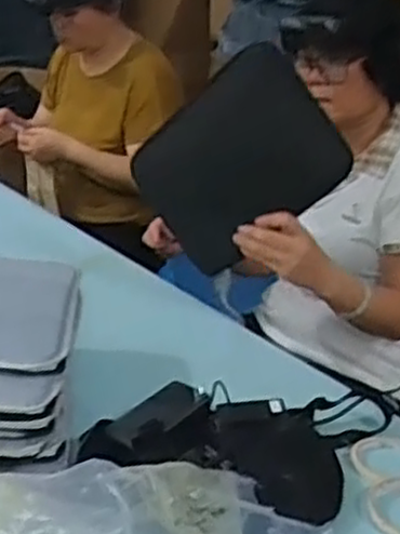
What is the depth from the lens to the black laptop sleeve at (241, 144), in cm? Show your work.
Edges: (155, 216), (312, 96)
True span across the line of sight ≈ 27.6 cm
Span in pixels = √((312 − 155)² + (216 − 96)²) = 198 px
Focal length ≈ 840 px
Distance from the camera = focal length × true span / span in pixels = 840 × 27.6 / 198 = 117.1 cm
